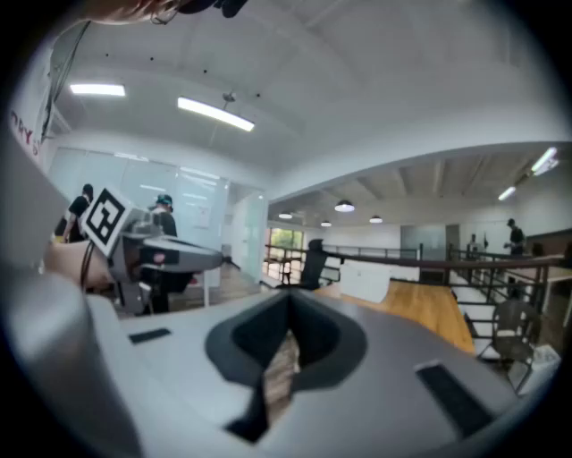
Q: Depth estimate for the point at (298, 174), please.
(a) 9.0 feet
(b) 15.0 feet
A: a
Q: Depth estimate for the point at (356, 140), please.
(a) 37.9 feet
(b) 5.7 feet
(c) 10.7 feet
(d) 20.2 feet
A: b
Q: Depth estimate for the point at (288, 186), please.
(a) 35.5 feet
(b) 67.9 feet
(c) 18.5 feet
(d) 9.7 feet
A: d
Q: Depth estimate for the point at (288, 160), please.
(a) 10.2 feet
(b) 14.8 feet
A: a
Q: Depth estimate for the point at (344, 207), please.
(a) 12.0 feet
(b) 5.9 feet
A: a
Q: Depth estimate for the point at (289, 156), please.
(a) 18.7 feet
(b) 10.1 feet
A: b
